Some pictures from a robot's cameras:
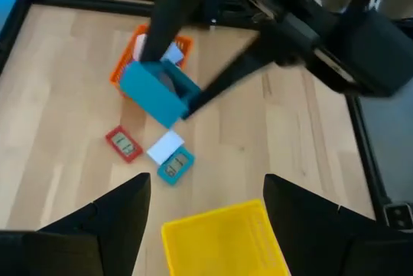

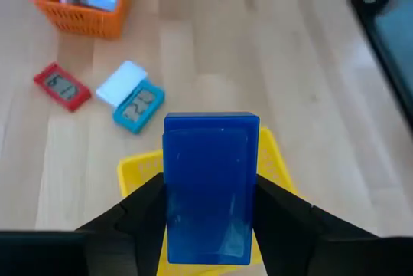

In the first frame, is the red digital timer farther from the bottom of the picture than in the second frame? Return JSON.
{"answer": "no"}

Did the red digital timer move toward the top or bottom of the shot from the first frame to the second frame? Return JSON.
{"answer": "top"}

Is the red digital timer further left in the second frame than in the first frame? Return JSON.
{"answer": "yes"}

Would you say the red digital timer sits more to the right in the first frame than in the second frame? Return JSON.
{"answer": "yes"}

